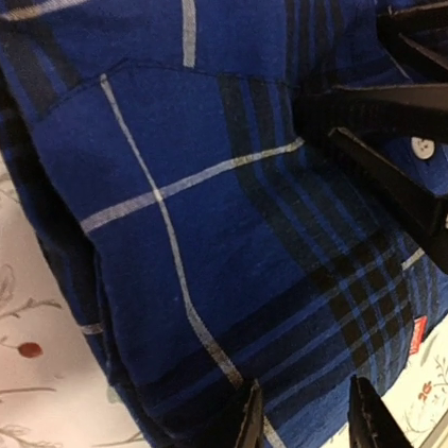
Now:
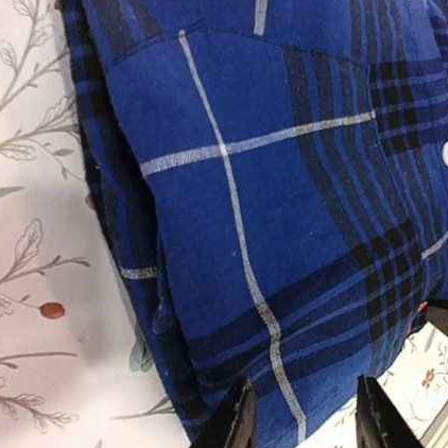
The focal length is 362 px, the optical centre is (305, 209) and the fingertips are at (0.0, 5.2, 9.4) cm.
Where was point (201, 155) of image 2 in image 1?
[138, 204]
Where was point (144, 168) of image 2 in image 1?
[85, 225]
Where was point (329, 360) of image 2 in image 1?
[311, 396]
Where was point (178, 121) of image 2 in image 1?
[111, 172]
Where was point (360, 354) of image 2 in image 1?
[344, 383]
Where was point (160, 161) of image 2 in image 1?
[100, 216]
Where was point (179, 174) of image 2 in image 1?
[121, 226]
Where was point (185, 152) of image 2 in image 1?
[122, 203]
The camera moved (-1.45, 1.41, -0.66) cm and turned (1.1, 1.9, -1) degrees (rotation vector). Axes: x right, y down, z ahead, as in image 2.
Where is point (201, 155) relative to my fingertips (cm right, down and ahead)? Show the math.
Same point in image 1: (138, 204)
Lens distortion: too large to triangulate
Estimated depth ≈ 9.1 cm
Right of the camera = (x - centre x) × depth / focal length = (201 - 305) × 9.1 / 362 = -2.6 cm
Down from the camera = (y - centre y) × depth / focal length = (155 - 209) × 9.1 / 362 = -1.4 cm
Offset = (right, down, depth) - fingertips = (-2.6, -1.4, 9.1) - (0.0, 5.2, 9.4) = (-2.6, -6.6, -0.3) cm
Between the fingers? no
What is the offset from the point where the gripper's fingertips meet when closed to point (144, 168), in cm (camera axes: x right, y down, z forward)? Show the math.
Same point in image 1: (85, 225)
Lens distortion: too large to triangulate
Estimated depth ≈ 8.0 cm
Right of the camera ≈ -3.8 cm
Down from the camera ≈ -1.0 cm
Offset = (right, down, depth) - fingertips = (-3.8, -1.0, 8.0) - (0.0, 5.2, 9.4) = (-3.8, -6.2, -1.4) cm
Between the fingers? no
